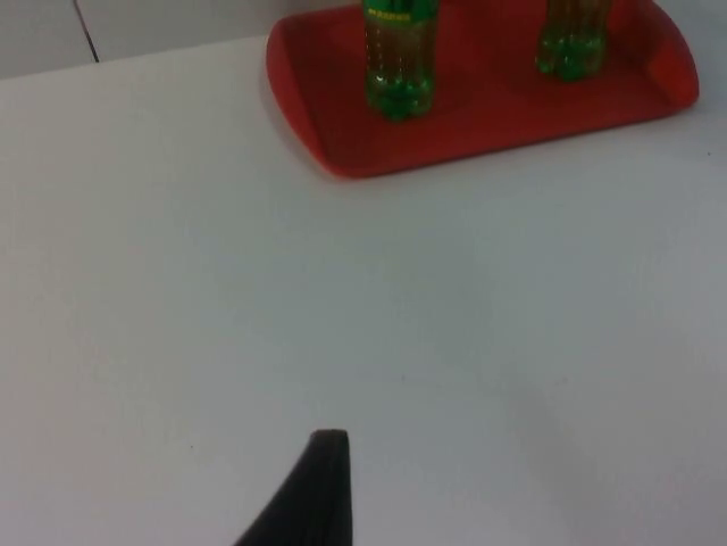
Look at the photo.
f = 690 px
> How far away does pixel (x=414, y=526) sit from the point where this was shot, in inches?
Looking through the camera, pixel (x=414, y=526) is about 15.7 in away.
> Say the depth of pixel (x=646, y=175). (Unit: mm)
The estimated depth of pixel (x=646, y=175) from the camera is 577 mm.
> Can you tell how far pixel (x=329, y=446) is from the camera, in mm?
Measured from the camera, pixel (x=329, y=446) is 108 mm away.
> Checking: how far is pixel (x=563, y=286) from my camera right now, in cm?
The estimated depth of pixel (x=563, y=286) from the camera is 50.5 cm.
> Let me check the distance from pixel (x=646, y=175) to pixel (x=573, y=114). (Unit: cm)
A straight line from pixel (x=646, y=175) to pixel (x=573, y=114) would be 9.1 cm long.
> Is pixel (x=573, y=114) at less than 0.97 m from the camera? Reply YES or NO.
YES.
